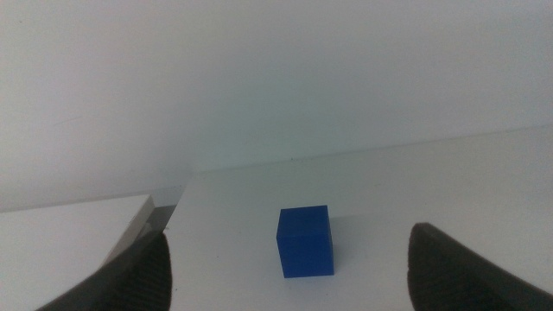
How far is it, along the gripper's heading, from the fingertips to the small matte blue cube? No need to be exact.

around 22 cm

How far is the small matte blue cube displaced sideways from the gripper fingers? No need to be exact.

2 cm to the right

